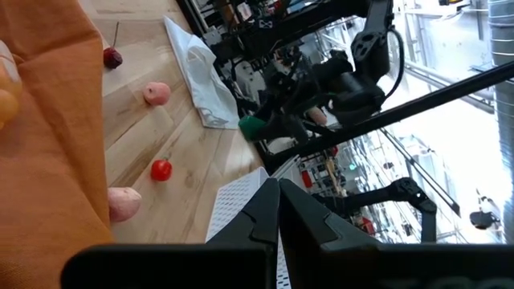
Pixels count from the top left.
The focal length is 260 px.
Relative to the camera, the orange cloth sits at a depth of 15.6 cm.
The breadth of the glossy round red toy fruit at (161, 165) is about 2.2 cm.
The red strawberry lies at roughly 29.1 cm from the camera.
